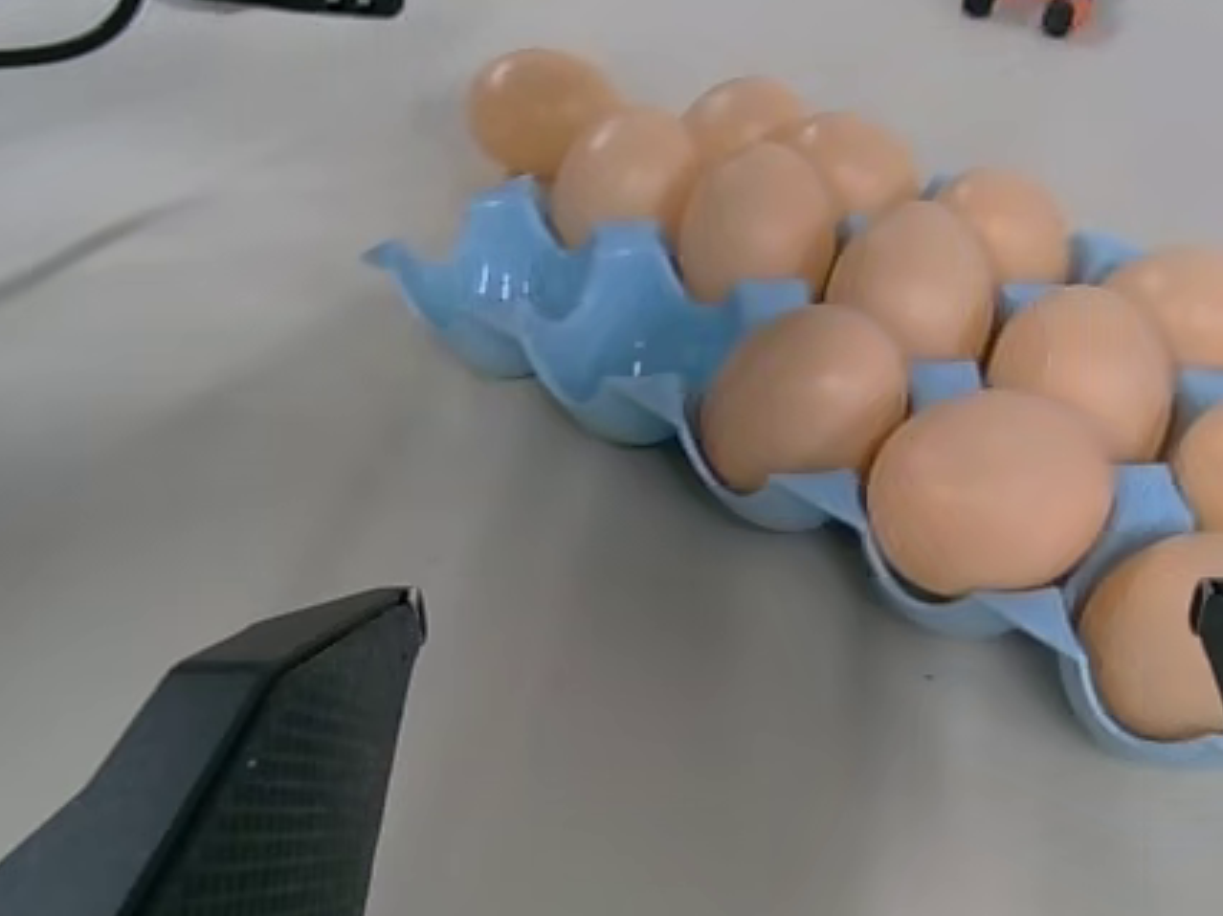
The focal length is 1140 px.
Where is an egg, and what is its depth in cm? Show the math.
Position in the image: (989, 495)
Edges: (867, 503), (1113, 480)
Span in pixels = √((1113 − 867)² + (503 − 480)²) = 247 px
True span ≈ 4.8 cm
Depth = focal length × true span / span in pixels = 1140 × 4.8 / 247 = 22.2 cm
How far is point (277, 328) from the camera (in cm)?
30.3
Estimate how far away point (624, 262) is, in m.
0.28
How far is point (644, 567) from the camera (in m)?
0.25
